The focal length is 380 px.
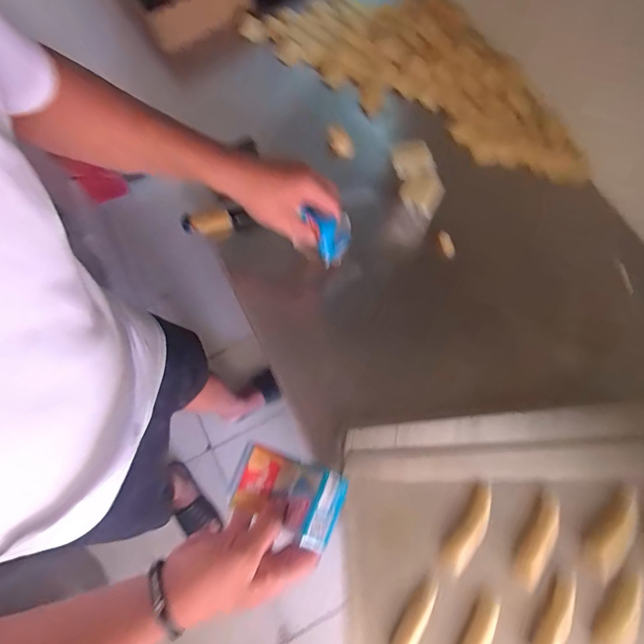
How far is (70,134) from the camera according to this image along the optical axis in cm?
38.4

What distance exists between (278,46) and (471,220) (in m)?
0.519

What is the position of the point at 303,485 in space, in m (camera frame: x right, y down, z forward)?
(-0.017, 0.155, 0.362)

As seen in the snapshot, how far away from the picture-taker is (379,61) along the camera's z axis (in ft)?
2.344

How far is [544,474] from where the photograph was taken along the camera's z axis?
472 millimetres

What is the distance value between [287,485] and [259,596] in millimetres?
91

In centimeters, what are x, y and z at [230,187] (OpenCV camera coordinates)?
(-10.7, -15.9, 45.1)

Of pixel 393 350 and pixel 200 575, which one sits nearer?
pixel 200 575

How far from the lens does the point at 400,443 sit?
48.3cm

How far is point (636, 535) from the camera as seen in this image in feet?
1.446

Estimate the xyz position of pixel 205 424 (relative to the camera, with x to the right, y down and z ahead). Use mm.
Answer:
(-396, 350, 1304)

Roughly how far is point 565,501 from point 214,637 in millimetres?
1293

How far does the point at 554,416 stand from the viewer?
1.592 ft

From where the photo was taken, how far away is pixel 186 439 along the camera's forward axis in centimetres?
129.6

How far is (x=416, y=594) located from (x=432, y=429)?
198mm

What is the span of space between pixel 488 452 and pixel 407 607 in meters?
0.209

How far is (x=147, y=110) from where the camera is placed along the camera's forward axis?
0.412 meters

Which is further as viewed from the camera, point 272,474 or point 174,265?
point 174,265

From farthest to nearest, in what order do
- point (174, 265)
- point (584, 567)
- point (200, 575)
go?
point (174, 265) → point (584, 567) → point (200, 575)

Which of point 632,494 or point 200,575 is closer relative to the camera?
point 200,575

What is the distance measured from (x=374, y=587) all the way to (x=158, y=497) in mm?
407

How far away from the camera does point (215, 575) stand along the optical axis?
0.315 meters

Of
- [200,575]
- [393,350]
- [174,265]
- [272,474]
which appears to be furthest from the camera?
[174,265]
